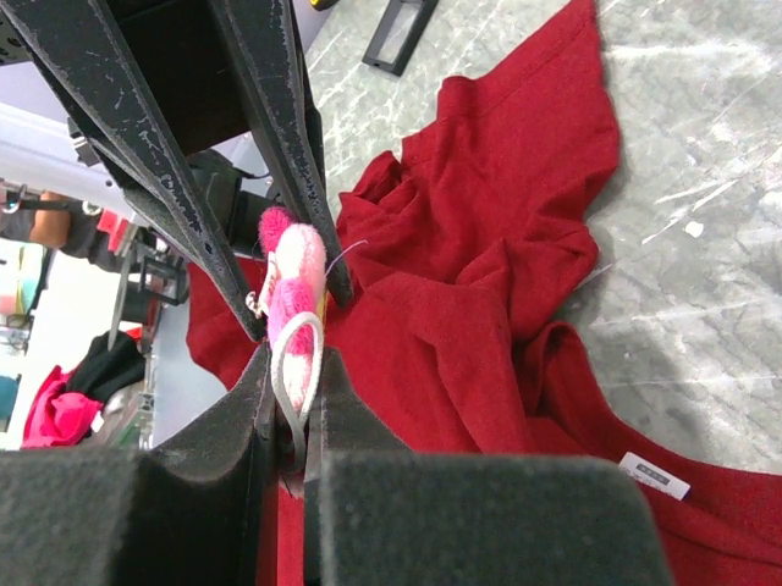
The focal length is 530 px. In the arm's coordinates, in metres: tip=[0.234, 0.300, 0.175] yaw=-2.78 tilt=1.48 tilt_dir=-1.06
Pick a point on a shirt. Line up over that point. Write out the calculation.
Shirt: at (469, 371)
Where the gripper would land: (616, 436)
Gap right in the picture ≈ -0.034 m
Gap up in the picture ≈ 0.029 m
Picture right, in the arm's axes = (cos(yaw), sin(yaw)) = (cos(-2.78), sin(-2.78)) = (-0.935, -0.354)
Picture up, in the arm's axes = (-sin(yaw), cos(yaw)) = (0.354, -0.935)
Move = gap right × picture right + gap up × picture up = -0.034 × (-0.935, -0.354) + 0.029 × (0.354, -0.935) = (0.042, -0.015) m
New position = tip + move = (0.234, 0.300) + (0.042, -0.015) = (0.276, 0.285) m
Length of the move = √(0.042² + (-0.015)²) = 0.045 m
Already lined up (within 0.02 m)? 0.045 ≥ 0.02, so no
